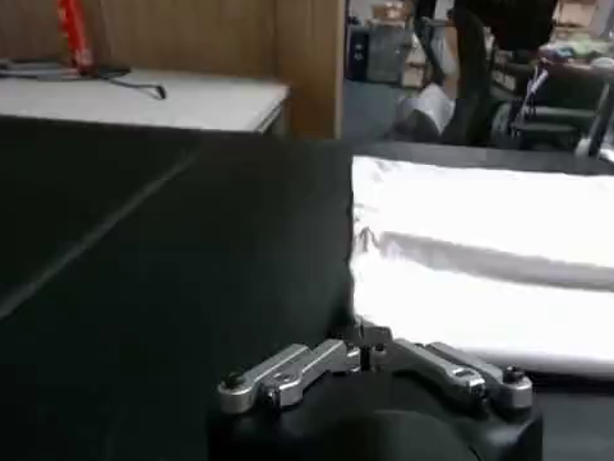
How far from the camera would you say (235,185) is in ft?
1.52

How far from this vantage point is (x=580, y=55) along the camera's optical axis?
6.264 feet

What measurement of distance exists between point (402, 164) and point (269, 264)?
0.27 m

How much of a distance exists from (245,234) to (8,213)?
0.22m

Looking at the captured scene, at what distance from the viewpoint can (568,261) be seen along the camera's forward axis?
0.32m

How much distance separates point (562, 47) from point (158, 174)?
2.22 meters

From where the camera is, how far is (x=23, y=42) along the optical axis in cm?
148.2

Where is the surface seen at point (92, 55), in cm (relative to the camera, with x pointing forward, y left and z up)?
(135.1, 65.8, 54.0)

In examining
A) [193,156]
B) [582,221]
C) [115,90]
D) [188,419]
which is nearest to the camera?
[188,419]

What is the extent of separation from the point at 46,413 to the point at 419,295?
8.90 inches

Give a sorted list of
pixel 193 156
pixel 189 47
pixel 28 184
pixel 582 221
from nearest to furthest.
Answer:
pixel 582 221
pixel 28 184
pixel 193 156
pixel 189 47

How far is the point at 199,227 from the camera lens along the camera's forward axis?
380 mm

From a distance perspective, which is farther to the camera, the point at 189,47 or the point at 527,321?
the point at 189,47

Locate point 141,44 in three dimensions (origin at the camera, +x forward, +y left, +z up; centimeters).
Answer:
(134.0, 50.8, 57.5)

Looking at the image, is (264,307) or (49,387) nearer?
(49,387)

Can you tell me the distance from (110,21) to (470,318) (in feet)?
4.68

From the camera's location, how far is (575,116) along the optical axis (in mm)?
3479

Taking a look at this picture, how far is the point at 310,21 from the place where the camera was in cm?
107.5

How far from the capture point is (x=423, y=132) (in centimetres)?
373.8

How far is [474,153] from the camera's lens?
57.2cm

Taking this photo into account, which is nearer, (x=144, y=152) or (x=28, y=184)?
(x=28, y=184)

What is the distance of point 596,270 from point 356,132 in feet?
11.34

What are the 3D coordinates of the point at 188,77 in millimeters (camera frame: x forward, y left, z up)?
(1173, 320, 417)
